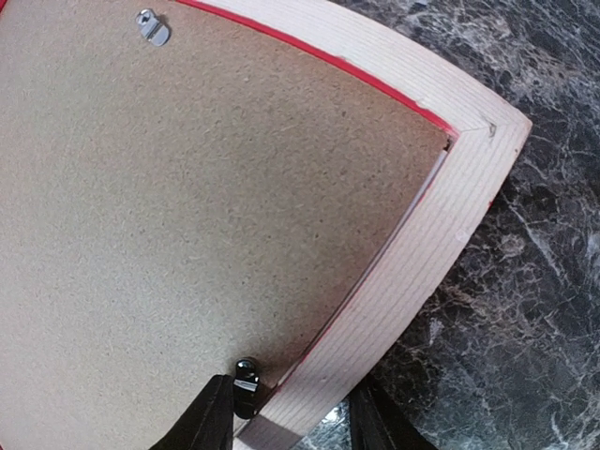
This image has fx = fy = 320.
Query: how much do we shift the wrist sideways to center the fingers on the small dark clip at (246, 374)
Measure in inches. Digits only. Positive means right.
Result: -0.6
